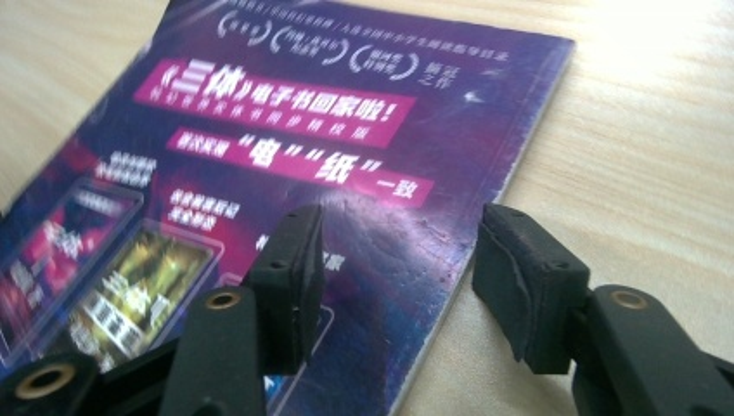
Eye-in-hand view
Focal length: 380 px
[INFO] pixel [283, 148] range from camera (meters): 0.13
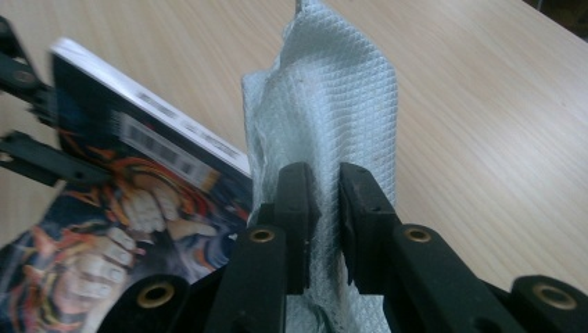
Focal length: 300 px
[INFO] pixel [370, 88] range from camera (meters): 0.11
